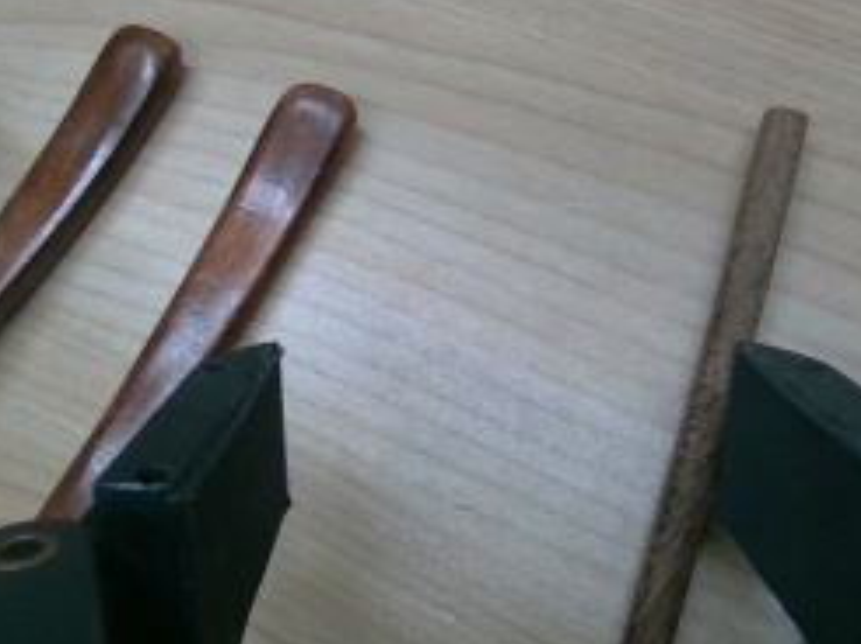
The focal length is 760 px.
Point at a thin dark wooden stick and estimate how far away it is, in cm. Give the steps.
Pixel: (302, 141)
Endpoints: (177, 296), (235, 329)
Span in pixels = sqrt((235 - 177)^2 + (329 - 296)^2) = 67 px
True span: about 1.2 cm
Depth = focal length * true span / span in pixels = 760 * 1.2 / 67 = 13.6 cm
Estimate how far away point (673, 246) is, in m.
0.126
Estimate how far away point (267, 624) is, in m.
0.115
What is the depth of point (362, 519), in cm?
11.8
